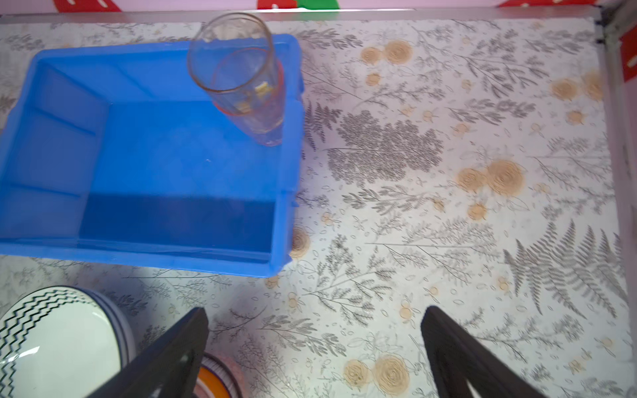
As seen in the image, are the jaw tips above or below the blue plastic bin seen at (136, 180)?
below
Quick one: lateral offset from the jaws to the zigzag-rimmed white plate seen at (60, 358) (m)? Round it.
0.34 to the left
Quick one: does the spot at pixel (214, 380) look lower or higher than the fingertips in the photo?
lower
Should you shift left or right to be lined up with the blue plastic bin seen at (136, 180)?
left
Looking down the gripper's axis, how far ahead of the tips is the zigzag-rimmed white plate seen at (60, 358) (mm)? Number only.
115
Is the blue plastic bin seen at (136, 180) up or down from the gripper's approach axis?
down
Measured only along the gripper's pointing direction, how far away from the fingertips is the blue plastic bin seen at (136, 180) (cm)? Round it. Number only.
26
